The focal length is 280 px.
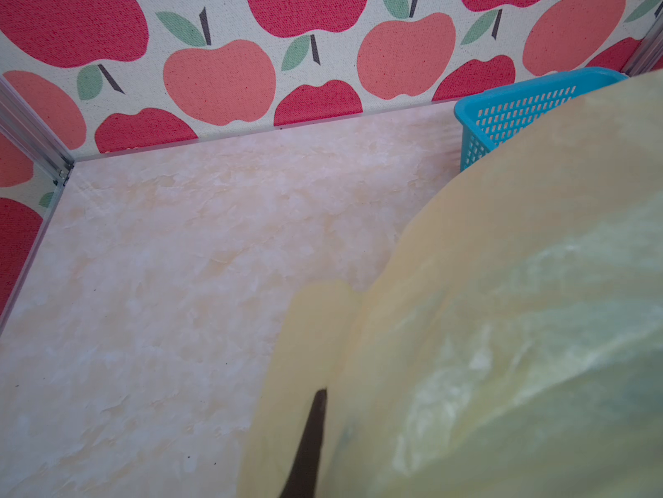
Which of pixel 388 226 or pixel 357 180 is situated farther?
pixel 357 180

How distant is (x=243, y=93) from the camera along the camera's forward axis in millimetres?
507

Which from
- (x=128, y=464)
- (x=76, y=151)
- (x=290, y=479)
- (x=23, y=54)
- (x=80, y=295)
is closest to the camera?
(x=290, y=479)

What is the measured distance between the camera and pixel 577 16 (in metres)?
0.521

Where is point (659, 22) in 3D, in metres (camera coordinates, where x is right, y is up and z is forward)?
(0.655, 0.422, 0.553)

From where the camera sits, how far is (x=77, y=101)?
460 millimetres

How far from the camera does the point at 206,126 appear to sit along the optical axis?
21.13 inches

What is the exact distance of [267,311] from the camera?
1.130 ft

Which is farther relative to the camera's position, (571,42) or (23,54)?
(571,42)

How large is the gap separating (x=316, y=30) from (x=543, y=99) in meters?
0.369

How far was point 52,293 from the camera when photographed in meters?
0.365

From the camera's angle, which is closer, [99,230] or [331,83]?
[99,230]

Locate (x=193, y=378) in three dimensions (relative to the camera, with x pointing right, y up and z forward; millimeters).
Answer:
(-151, -133, 307)

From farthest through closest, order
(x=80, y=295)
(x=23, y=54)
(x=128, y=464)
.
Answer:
(x=23, y=54) → (x=80, y=295) → (x=128, y=464)

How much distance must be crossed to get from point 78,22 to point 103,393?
46.9 cm

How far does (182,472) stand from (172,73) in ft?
1.723

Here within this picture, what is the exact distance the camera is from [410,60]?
52.3 cm

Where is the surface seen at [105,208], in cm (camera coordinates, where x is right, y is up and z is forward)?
(-36.0, 6.1, 43.8)

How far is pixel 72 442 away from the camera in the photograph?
0.280m

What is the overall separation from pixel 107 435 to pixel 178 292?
0.488ft

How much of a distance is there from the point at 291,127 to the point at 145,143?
0.287 metres

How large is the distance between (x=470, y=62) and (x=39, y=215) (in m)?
0.841

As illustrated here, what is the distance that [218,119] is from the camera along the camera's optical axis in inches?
20.96
